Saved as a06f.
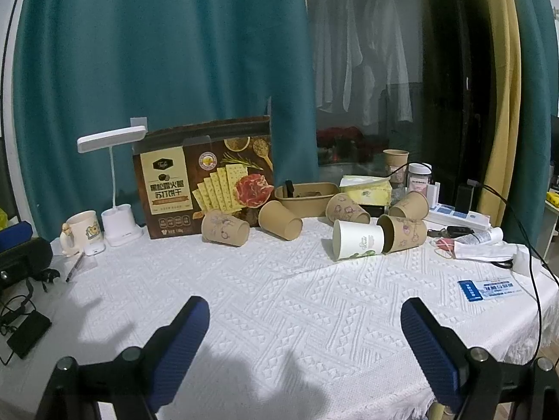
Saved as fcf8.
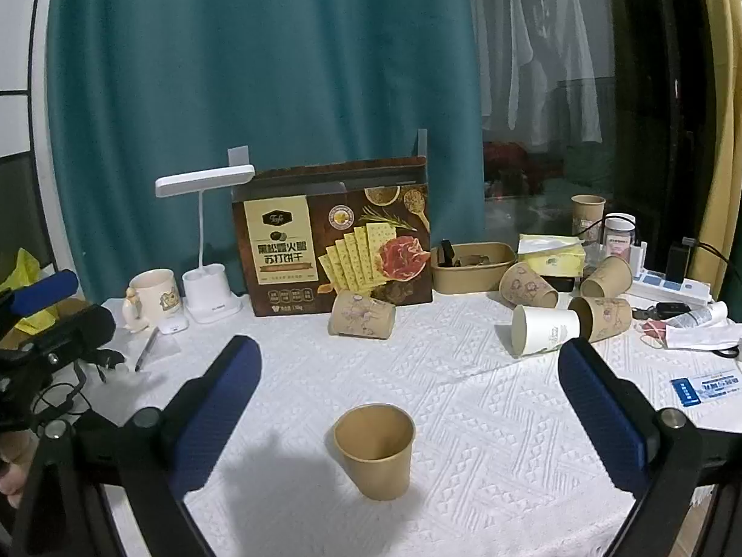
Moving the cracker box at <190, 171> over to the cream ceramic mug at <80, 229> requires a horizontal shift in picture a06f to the left.
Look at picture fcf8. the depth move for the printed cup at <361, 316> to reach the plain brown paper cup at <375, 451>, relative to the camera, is closer
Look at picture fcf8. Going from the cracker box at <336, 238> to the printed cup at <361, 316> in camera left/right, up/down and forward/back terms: 5.0 centimetres to the right, 11.5 centimetres down and 6.6 centimetres back.
